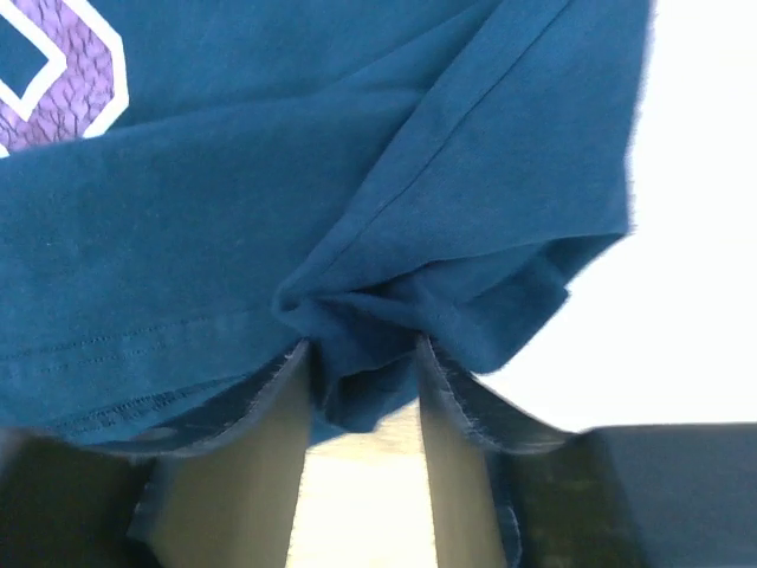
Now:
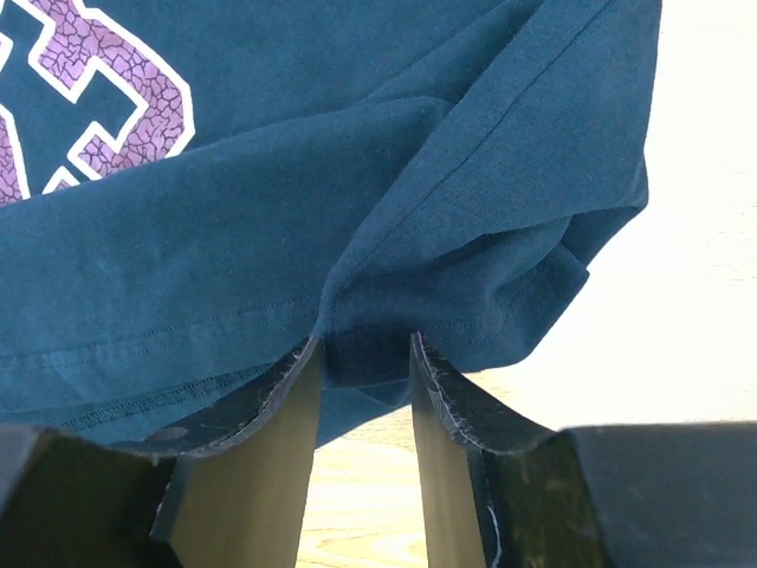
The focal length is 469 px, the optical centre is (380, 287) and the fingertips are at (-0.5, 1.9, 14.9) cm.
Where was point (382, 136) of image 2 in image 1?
[365, 131]
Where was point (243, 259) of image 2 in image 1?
[188, 262]
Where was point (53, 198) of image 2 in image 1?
out of view
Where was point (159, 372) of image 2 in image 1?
[80, 391]
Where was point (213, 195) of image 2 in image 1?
[153, 187]
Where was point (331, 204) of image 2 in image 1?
[300, 203]
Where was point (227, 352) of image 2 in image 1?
[168, 367]
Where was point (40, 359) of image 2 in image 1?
out of view
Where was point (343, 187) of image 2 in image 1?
[315, 185]
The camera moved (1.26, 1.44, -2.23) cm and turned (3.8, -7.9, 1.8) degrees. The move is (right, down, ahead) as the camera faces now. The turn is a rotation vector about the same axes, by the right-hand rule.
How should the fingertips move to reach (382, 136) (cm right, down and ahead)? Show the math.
Match in image 1: (365, 131)
Lens distortion: small
Corrected for the turn = (365, 131) rotated by (-3.8, 7.9, -1.8) degrees = (425, 164)
Shift in x = 425 - 382 = 43 px
Pixels from centre = 425 - 380 = 45 px
Depth = (focal length × move right - pixels from centre × move ahead) / shift = (469 × 1.26 - 45 × (-2.23)) / 43 = (590.94 - (-100.35)) / 43 = 691.29 / 43 = 16.1 cm
Right of the camera = (x - centre x) × depth / focal length = (382 - 380) × 16.1 / 469 = 0.1 cm
Down from the camera = (y - centre y) × depth / focal length = (136 - 287) × 16.1 / 469 = -5.2 cm
From the fingertips = (right, down, depth) - fingertips = (0.1, -5.2, 16.1) - (-0.5, 1.9, 14.9) = (0.6, -7.1, 1.2) cm
Would the fingertips close on that exact spot? no
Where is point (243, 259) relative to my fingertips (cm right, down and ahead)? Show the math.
Match in image 1: (188, 262)
Lens distortion: small
Corrected for the turn = (188, 262) rotated by (-3.8, 7.9, -1.8) degrees = (260, 298)
Shift in y = 298 - 259 = 39 px
Pixels from centre = 298 - 287 = 11 px
Depth = (focal length × move down - pixels from centre × move ahead) / shift = (469 × 1.44 - 11 × (-2.23)) / 39 = (675.36 - (-24.53)) / 39 = 699.89 / 39 = 17.9 cm
Right of the camera = (x - centre x) × depth / focal length = (243 - 380) × 17.9 / 469 = -5.2 cm
Down from the camera = (y - centre y) × depth / focal length = (259 - 287) × 17.9 / 469 = -1.1 cm
From the fingertips = (right, down, depth) - fingertips = (-5.2, -1.1, 17.9) - (-0.5, 1.9, 14.9) = (-4.7, -3.0, 3.0) cm
Would the fingertips close on that exact spot? no
